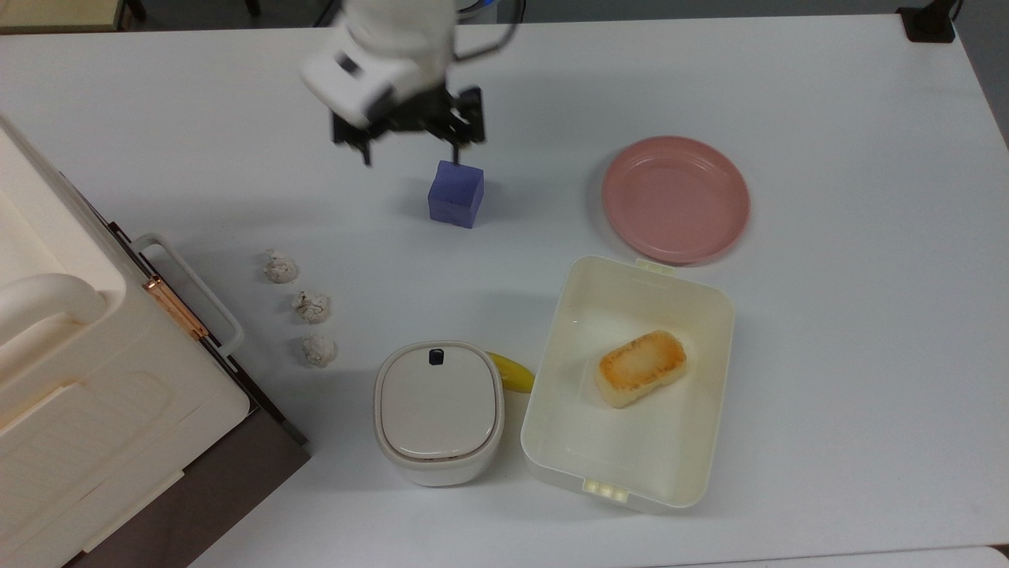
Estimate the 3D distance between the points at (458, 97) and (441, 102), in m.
0.031
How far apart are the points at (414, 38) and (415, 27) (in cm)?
0.9
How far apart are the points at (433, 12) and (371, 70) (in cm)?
6.7
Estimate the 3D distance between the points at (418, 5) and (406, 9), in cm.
0.9
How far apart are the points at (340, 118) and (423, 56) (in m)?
0.149
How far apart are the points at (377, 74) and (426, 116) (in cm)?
9.4
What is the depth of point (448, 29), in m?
0.554
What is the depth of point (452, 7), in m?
0.547
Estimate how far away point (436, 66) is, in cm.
57.5
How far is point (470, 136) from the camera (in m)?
0.718
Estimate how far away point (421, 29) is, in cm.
53.1
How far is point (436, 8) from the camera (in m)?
0.522
